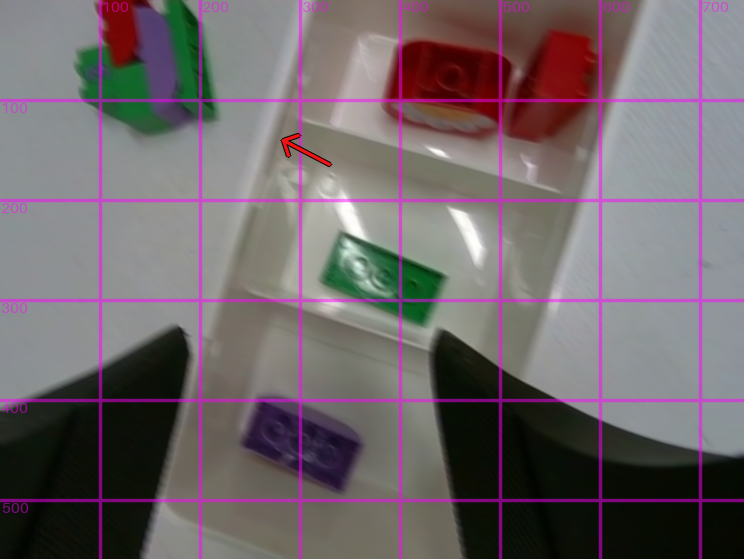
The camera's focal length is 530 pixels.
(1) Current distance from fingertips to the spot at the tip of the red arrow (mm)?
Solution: about 126 mm
